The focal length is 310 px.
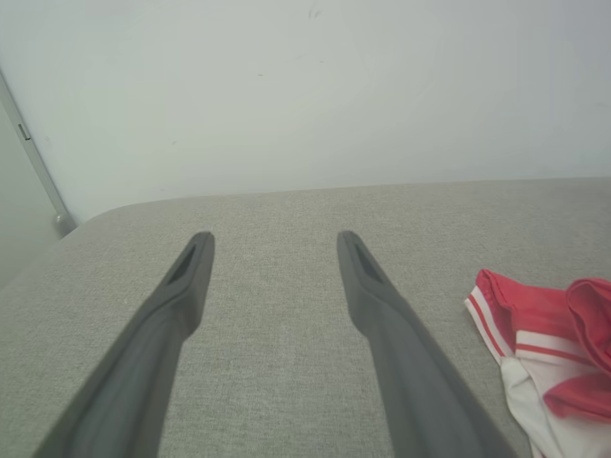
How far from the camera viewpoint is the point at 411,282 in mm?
290

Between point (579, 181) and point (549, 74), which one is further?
point (549, 74)

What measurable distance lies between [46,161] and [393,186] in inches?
32.12

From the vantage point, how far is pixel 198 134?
2.179ft

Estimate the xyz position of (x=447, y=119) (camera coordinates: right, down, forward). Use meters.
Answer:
(0.282, -0.218, 0.623)

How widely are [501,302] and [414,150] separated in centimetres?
49.3

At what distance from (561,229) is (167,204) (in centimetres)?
53.2

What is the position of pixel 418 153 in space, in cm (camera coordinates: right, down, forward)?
(23.8, -16.0, 66.2)

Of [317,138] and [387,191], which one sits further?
[317,138]

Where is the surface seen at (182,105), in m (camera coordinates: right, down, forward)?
(-0.257, -0.261, 0.630)

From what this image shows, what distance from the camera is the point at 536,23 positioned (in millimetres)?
528

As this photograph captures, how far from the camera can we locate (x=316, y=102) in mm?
614

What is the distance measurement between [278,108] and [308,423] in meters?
0.568

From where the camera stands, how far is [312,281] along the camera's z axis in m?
0.299

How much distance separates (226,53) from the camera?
22.58 inches

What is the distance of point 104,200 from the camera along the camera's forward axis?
771 mm

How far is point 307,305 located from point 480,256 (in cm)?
17.9

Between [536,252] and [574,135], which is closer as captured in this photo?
[536,252]

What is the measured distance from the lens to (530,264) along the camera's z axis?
29.7 centimetres

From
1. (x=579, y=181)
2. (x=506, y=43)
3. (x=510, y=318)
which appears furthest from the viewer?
(x=506, y=43)

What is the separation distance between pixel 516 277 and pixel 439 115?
435 millimetres

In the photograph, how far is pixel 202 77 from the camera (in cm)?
59.9

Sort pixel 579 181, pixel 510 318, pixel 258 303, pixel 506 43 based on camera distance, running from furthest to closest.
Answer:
pixel 506 43
pixel 579 181
pixel 258 303
pixel 510 318
